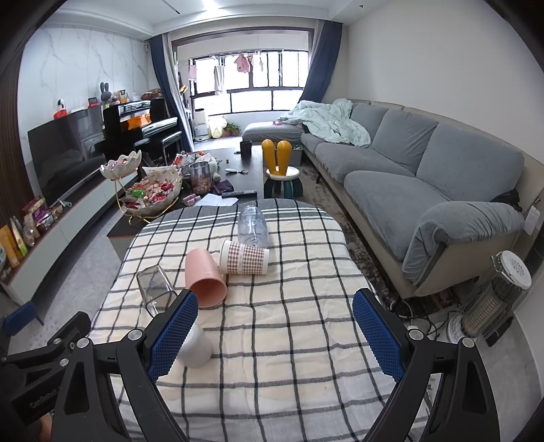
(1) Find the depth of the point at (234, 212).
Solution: Roughly 61.6 centimetres.
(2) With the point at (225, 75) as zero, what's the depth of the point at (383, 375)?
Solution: Roughly -314.4 centimetres.
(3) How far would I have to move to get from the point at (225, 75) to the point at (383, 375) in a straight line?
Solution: Roughly 489.1 centimetres.
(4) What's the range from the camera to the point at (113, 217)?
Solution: Roughly 160.3 centimetres.
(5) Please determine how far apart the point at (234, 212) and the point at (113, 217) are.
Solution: Roughly 176.5 centimetres.
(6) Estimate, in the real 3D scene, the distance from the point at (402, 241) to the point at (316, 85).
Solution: Roughly 309.4 centimetres.
